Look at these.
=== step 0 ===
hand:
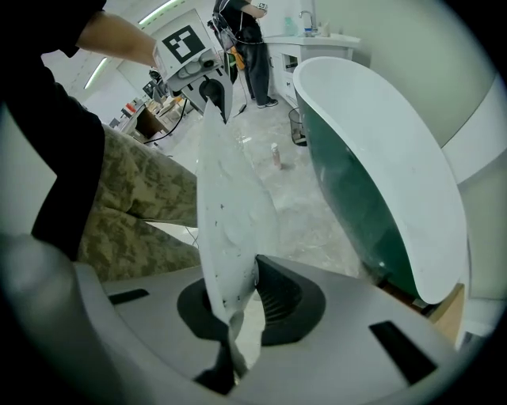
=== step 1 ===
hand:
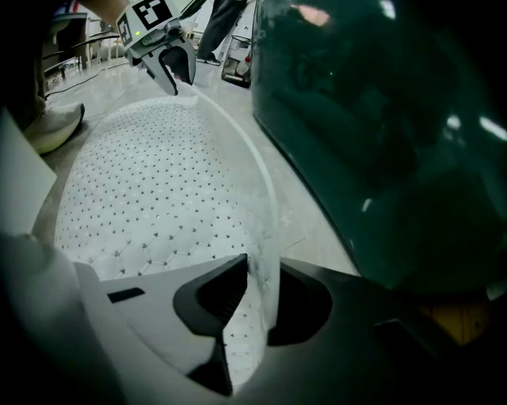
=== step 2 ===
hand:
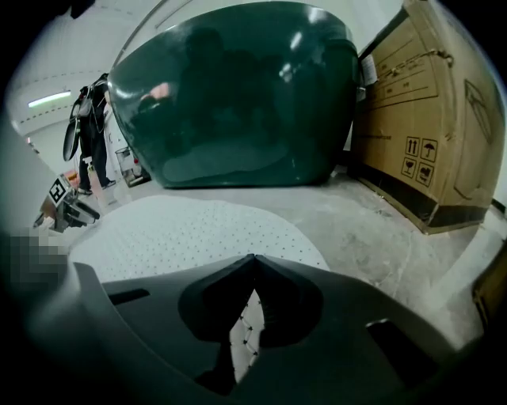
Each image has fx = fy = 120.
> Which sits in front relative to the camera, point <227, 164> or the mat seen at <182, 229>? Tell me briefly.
The mat seen at <182, 229>, by the look of it.
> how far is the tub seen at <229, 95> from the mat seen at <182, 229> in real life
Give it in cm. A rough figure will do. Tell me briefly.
About 32 cm.
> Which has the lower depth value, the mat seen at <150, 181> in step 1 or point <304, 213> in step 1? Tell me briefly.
Going with the mat seen at <150, 181> in step 1.
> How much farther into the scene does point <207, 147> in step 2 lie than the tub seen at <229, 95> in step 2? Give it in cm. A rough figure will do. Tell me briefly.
Point <207, 147> in step 2 is farther by 8 cm.
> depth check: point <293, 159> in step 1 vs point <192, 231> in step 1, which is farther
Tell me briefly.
I'd go with point <293, 159> in step 1.
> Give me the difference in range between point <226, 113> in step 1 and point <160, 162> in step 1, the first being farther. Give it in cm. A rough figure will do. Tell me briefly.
15 cm behind.
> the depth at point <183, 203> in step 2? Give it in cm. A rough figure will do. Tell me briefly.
Roughly 32 cm from the viewpoint.
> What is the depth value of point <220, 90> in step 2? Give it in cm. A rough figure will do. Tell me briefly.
Roughly 23 cm.
